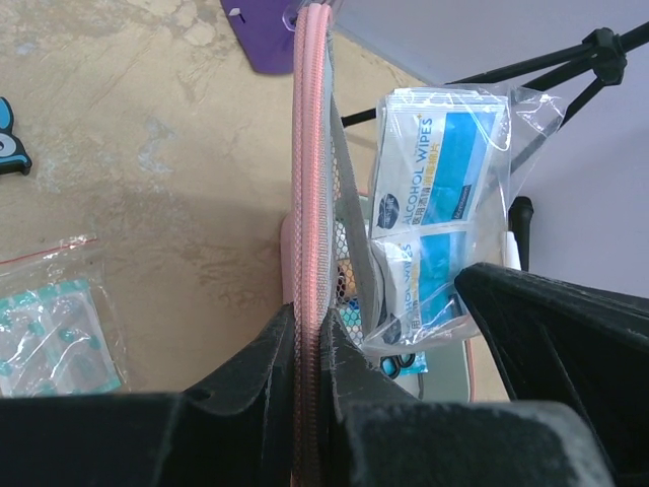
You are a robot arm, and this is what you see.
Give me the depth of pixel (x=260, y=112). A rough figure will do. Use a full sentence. From where the picture was taken, pixel (x=260, y=112) is about 461 mm away.
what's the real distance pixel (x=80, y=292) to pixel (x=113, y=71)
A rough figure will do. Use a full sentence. The direct distance between pixel (x=80, y=292) and pixel (x=113, y=71) works out to 203 mm.
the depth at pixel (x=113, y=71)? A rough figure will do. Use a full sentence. The range from the camera to pixel (x=113, y=71) is 356 mm.
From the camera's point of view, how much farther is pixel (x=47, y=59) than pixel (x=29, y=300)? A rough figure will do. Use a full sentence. The front-to-back separation from pixel (x=29, y=300) back to pixel (x=47, y=59) is 45 mm.
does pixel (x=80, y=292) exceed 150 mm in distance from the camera yep
